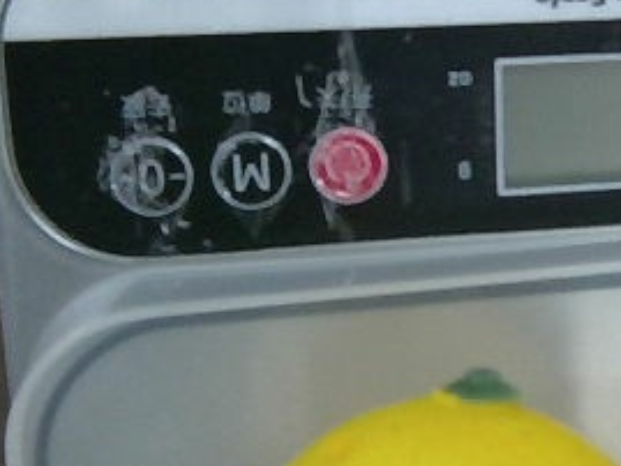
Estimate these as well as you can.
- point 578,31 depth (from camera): 150 millimetres
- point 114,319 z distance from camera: 153 millimetres
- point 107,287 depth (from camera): 154 millimetres
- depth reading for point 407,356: 152 millimetres
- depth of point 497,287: 152 millimetres
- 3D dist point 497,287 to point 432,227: 13 millimetres
